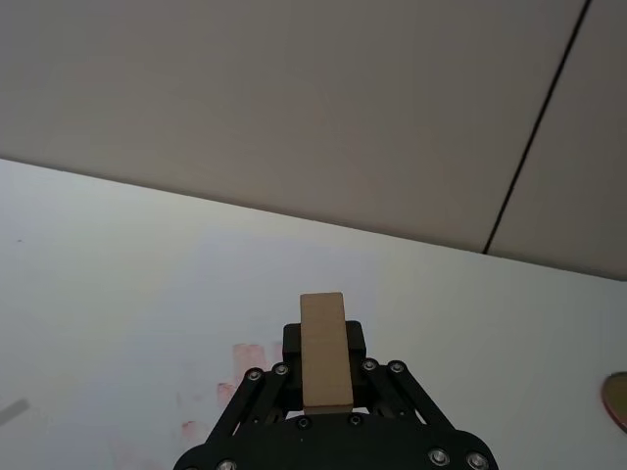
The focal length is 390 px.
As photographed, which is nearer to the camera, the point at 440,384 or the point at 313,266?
the point at 440,384

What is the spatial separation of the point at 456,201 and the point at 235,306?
26.0 centimetres

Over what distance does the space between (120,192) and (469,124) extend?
443mm

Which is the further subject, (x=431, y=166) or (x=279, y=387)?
(x=431, y=166)

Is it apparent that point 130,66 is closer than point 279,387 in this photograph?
No

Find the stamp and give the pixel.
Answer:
(326, 352)

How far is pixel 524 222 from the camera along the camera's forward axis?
0.413 metres

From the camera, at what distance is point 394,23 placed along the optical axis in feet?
1.089

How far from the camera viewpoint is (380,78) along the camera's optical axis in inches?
14.31

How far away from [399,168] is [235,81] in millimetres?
197

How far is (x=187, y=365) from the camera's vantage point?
334mm

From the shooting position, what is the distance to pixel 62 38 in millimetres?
431

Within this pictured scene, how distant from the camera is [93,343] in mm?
348

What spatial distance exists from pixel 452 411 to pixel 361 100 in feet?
0.965

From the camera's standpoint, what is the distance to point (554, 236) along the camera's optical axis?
414 millimetres

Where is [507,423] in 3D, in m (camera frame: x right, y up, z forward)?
(0.159, -0.153, 0.309)

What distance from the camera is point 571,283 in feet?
1.395

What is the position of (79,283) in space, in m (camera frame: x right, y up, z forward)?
(-0.241, -0.050, 0.400)
